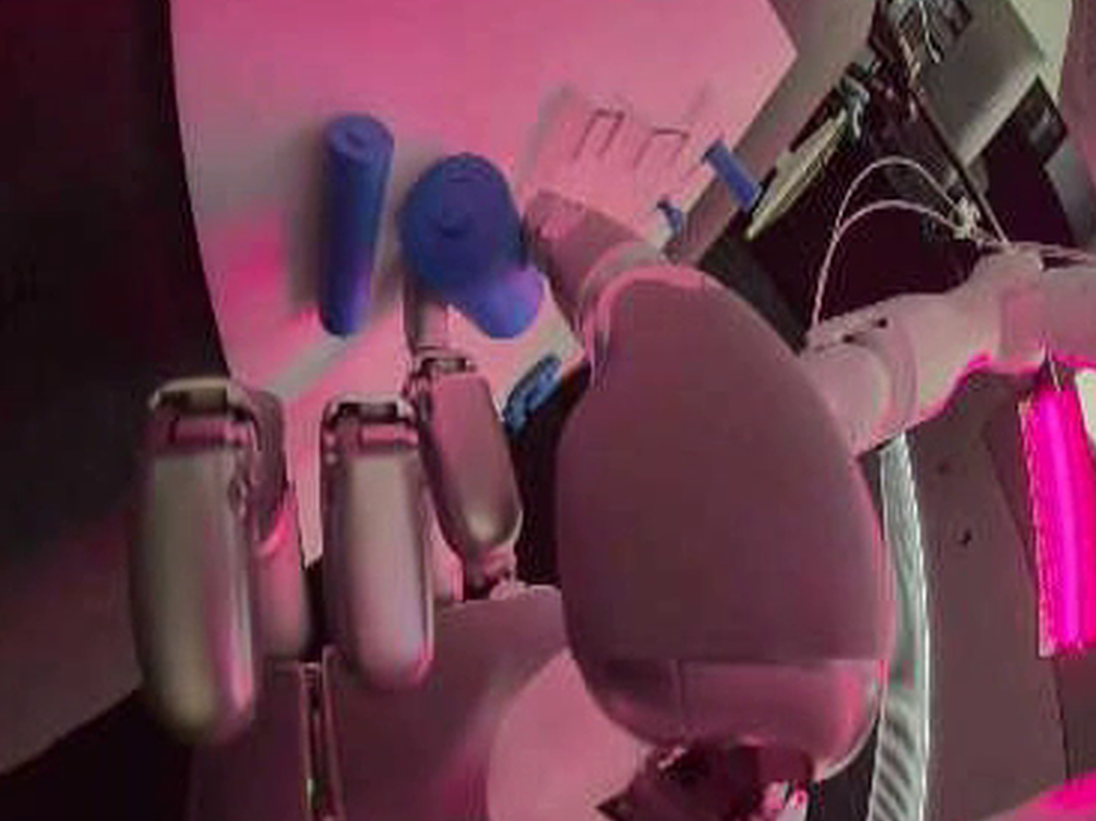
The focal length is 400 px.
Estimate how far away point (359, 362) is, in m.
0.152
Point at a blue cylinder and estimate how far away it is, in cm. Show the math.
Position in the image: (353, 222)
Opposite edges: (350, 336), (358, 115)
Apparent size = √((358 - 350)² + (336 - 115)²) = 221 px
Real size ≈ 4.9 cm
Depth = focal length × real size / apparent size = 400 × 4.9 / 221 = 8.9 cm
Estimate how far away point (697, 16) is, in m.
0.137
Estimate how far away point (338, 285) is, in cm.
9.4
